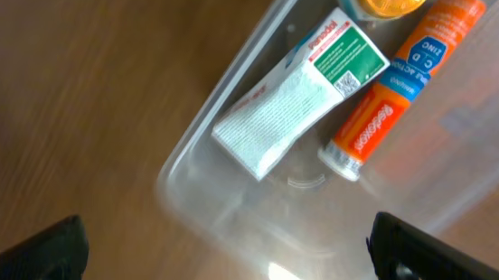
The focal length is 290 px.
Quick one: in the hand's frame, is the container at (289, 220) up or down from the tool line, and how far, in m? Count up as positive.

-0.127

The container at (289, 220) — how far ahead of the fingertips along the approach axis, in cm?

13.5

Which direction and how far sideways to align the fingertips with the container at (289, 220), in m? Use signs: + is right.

+0.054

